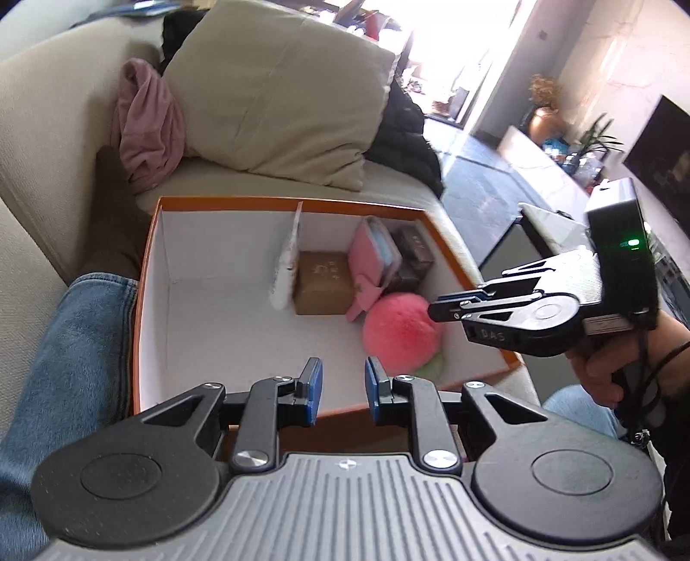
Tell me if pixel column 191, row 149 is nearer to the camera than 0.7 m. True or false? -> True
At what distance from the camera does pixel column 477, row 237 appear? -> Depth: 1.421 m.
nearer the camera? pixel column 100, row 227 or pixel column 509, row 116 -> Pixel column 100, row 227.
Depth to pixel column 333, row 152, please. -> Approximately 0.515 m.
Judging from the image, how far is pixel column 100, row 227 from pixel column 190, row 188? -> About 0.167 m, straight-line.
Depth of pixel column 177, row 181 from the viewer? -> Estimated at 0.438 m.
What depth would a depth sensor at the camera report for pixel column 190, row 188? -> Looks like 0.436 m.
